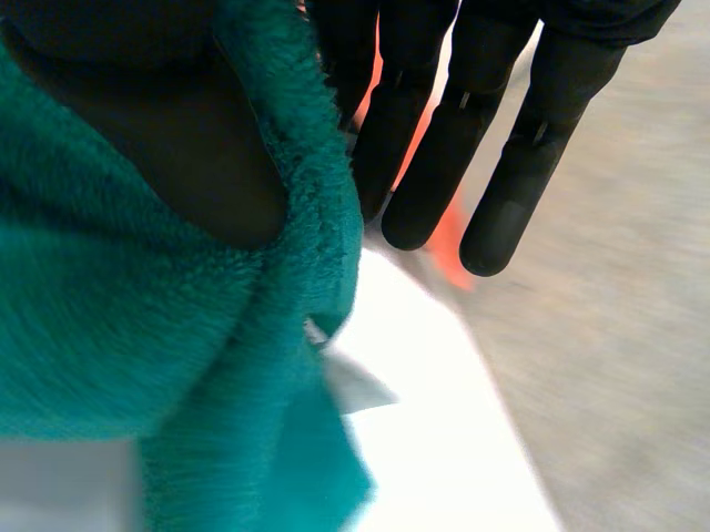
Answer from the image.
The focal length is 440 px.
measured distance the surface at (418,484) to the surface at (688,498) ... 0.292 m
measured distance the surface at (574,338) to the surface at (588,472) ... 0.147 m
measured distance the surface at (691,238) to the surface at (475,378) ... 0.295 m
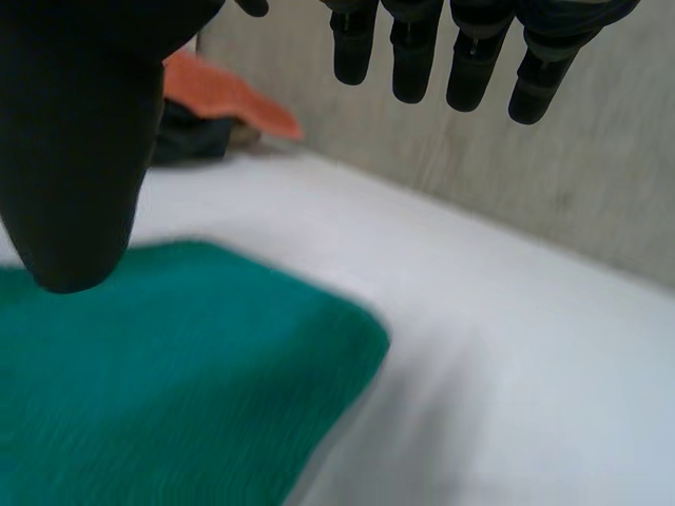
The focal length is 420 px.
measured distance the surface at (223,368) to the surface at (377,94) ... 0.600 m
measured distance the surface at (293,173) to the surface at (634,133) ... 0.471 m
measured distance the surface at (622,137) to the surface at (603,123) ... 0.030 m
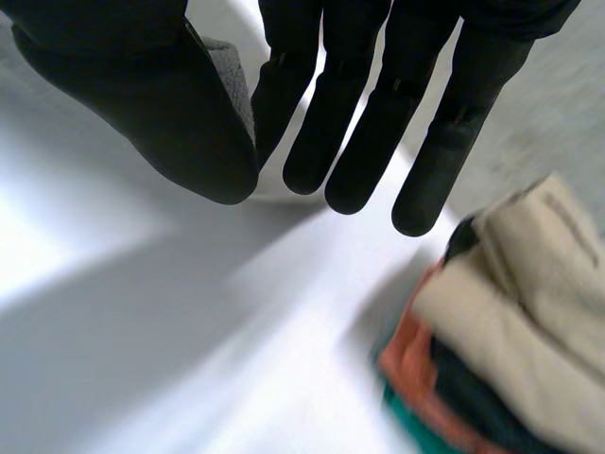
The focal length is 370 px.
measured distance the surface at (245,353) to the surface at (98,402) ... 0.091 m
measured distance the surface at (137,322) to the surface at (545,123) ... 0.588 m
measured distance the surface at (186,345) to the surface at (30,329) ... 0.079 m
